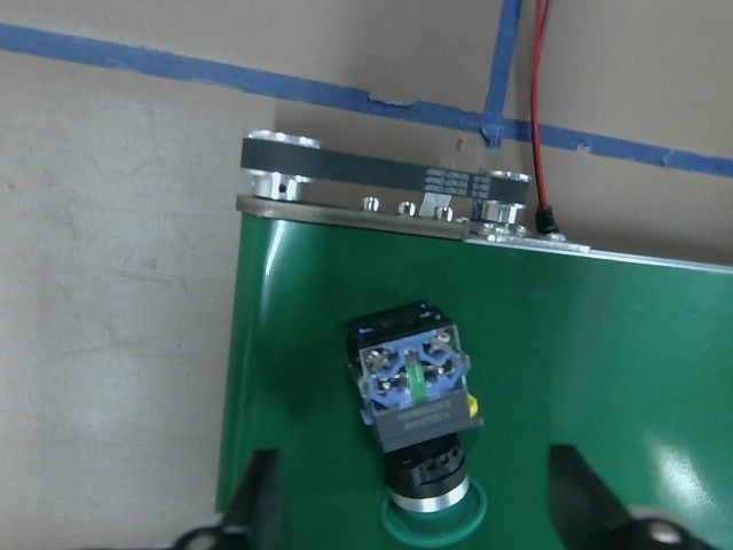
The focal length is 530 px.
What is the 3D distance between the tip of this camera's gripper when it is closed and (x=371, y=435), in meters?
0.04

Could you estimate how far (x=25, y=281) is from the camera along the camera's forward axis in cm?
23.1

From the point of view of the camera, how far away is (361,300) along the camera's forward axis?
0.19 meters

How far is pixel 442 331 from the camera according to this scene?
186 mm

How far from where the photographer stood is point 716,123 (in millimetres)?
290

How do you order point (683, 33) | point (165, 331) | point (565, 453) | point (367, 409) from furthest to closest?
point (683, 33) > point (165, 331) > point (367, 409) > point (565, 453)

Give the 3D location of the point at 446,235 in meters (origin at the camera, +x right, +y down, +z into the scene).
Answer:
(0.028, -0.015, 0.193)

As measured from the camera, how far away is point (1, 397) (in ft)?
0.79

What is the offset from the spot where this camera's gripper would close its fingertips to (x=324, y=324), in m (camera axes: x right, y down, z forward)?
(-0.029, -0.040, 0.030)

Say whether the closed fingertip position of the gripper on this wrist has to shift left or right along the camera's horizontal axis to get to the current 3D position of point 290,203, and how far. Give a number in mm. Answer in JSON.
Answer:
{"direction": "left", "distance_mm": 39}

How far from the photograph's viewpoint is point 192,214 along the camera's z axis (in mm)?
240

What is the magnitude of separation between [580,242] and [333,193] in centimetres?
16.0

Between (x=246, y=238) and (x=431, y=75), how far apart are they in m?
0.13

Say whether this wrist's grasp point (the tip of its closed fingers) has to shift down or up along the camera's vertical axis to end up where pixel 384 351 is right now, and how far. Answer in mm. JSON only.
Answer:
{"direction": "up", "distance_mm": 32}

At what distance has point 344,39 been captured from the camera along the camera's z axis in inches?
9.32

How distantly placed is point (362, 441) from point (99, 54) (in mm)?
189

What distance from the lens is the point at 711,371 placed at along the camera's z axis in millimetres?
237

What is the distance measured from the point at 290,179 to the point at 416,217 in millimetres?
48

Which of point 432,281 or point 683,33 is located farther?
point 683,33

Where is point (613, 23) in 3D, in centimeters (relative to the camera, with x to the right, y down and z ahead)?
(12.1, -12.6, 26.3)

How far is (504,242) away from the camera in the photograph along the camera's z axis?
7.96 inches

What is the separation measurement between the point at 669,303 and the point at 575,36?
13.7 centimetres

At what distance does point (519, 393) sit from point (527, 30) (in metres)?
0.17

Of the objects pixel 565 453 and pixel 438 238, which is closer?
pixel 565 453

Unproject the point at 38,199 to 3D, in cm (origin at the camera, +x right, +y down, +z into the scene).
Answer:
(-14.0, -3.3, 22.4)

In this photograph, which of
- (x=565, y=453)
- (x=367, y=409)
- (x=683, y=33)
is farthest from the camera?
(x=683, y=33)

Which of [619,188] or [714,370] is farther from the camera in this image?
[619,188]
